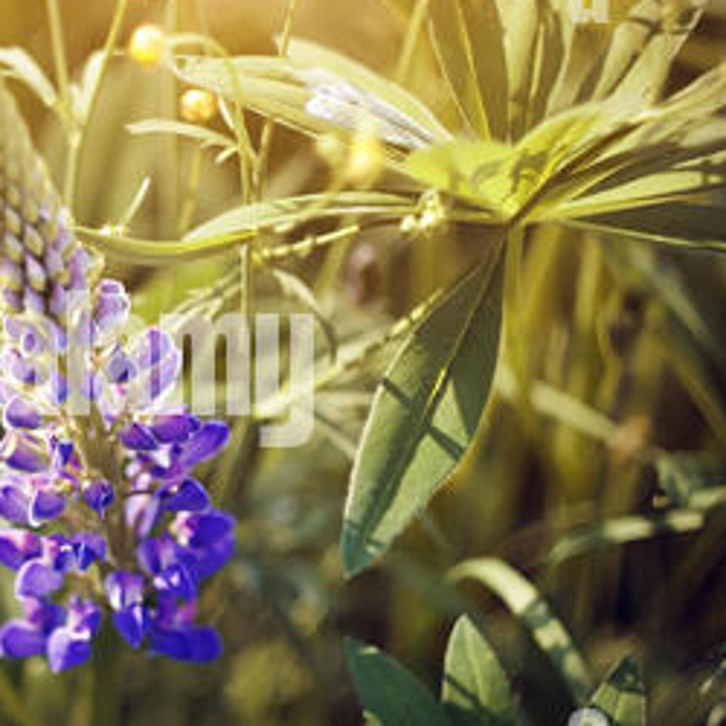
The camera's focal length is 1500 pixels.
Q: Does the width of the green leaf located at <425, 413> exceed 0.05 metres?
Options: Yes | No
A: No
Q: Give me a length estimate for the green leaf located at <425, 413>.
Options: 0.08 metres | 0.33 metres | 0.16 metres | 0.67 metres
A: 0.08 metres
